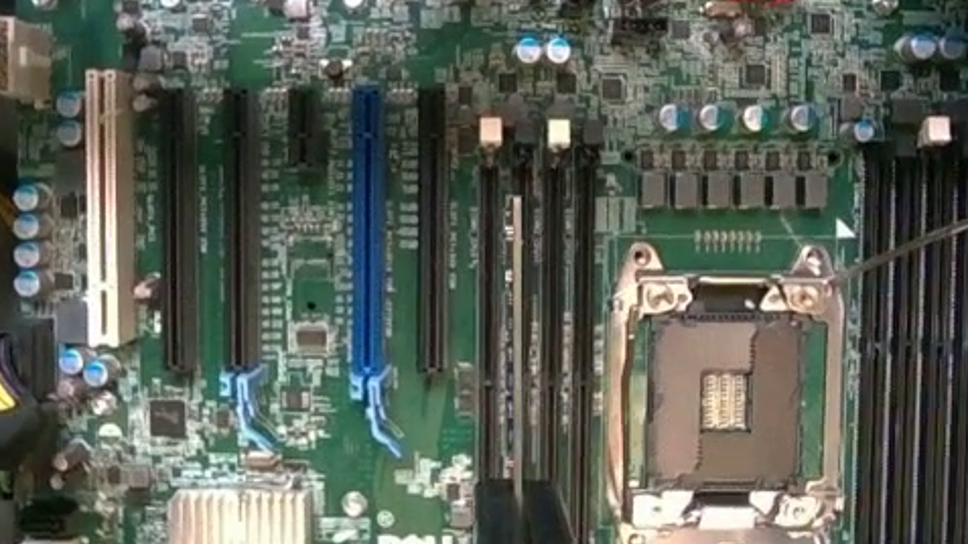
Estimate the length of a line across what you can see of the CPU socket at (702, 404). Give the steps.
True size ≈ 7.8 cm
Edges: (605, 404), (843, 404)
Apparent size = 843 − 605 = 238 px
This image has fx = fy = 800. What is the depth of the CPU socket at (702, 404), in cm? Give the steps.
Distance from the camera = focal length × true size / apparent size = 800 × 7.8 / 238 = 26.2 cm
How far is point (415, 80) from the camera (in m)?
0.259
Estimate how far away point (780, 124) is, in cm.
25.8
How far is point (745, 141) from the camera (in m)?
0.258
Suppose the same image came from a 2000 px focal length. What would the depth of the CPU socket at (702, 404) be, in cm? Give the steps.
Distance from the camera = focal length × true size / apparent size = 2000 × 7.8 / 238 = 65.5 cm
